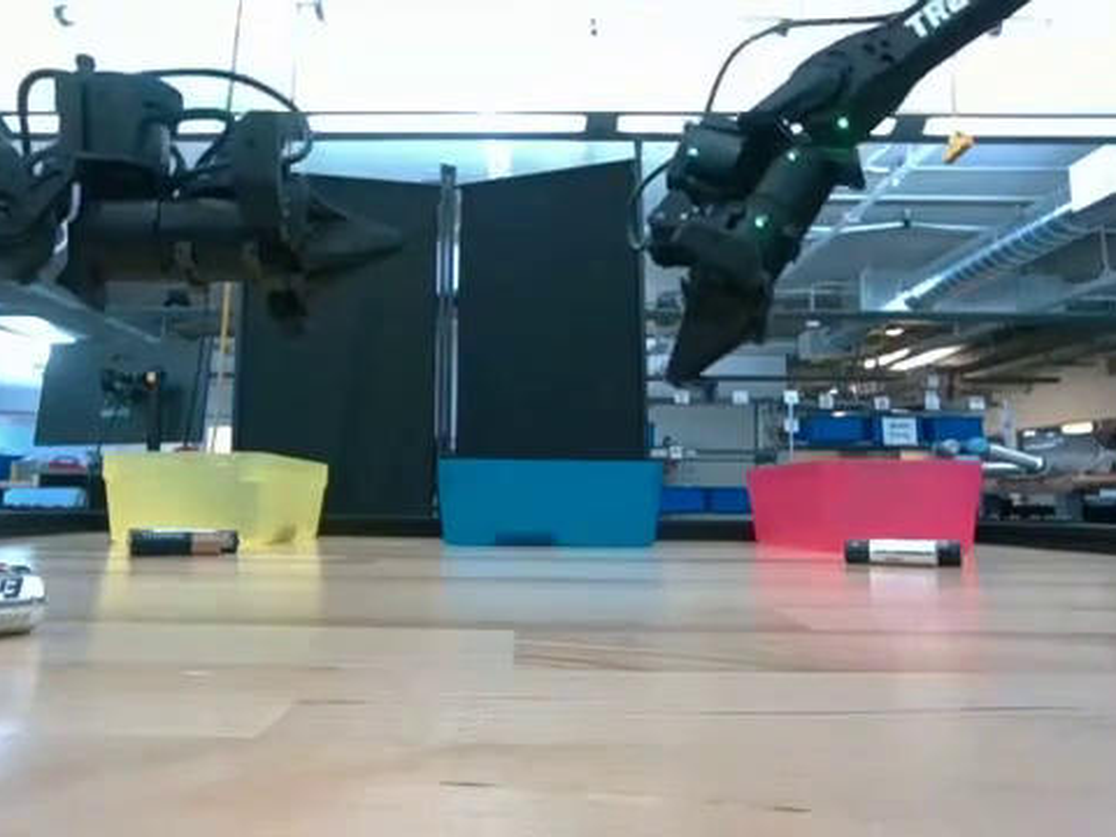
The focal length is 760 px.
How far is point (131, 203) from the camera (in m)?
0.484
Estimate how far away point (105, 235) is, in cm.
47.7
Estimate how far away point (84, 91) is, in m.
0.484
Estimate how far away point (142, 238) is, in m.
0.482
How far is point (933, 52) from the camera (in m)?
0.544
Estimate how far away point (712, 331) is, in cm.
58.2
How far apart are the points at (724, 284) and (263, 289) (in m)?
0.333
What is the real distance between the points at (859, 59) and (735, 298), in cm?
19.2
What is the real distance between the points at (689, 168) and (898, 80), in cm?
16.2
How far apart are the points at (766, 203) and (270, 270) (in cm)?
37.3
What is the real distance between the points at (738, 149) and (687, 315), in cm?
14.5
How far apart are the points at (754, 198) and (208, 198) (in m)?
0.399
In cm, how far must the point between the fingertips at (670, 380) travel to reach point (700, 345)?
3.9
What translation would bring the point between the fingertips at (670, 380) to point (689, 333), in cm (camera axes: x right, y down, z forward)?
1.1, -3.5, -1.7
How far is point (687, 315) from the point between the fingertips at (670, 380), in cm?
5.4
